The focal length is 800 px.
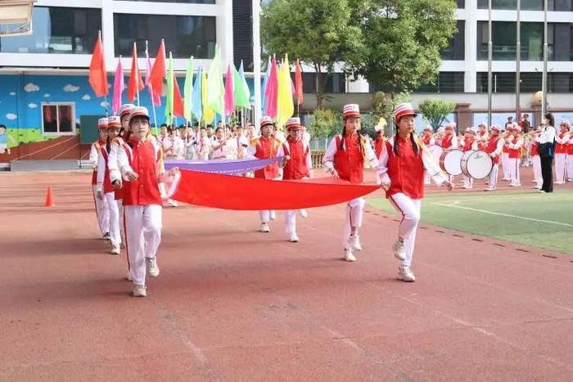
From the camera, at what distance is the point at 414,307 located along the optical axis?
7.85 metres

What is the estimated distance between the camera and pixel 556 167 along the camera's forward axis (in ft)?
87.7

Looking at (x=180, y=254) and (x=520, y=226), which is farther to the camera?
(x=520, y=226)

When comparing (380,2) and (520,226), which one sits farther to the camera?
(380,2)

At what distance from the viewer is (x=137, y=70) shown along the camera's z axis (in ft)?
92.0

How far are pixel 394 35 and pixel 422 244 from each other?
30.9m

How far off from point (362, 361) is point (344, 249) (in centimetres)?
559

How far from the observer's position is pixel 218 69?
25.6m

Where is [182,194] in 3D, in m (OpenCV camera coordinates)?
(-1.23, 0.04, 9.43)

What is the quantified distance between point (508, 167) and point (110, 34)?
997 inches

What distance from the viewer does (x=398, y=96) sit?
4525cm

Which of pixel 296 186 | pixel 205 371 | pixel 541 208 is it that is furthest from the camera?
pixel 541 208

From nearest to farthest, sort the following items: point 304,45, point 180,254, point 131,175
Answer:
point 131,175
point 180,254
point 304,45

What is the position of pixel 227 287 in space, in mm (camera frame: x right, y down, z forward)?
(-660, 1089, 9000)

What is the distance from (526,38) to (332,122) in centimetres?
2400

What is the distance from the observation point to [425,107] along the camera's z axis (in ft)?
153

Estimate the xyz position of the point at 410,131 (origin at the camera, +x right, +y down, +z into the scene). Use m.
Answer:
(1.46, -0.70, 9.41)

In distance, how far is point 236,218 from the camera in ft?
53.4

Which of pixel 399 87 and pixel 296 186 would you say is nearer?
pixel 296 186

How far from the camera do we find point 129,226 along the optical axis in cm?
857

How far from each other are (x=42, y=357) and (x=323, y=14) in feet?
116

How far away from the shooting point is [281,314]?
301 inches

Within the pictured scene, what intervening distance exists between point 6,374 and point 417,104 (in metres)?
45.8
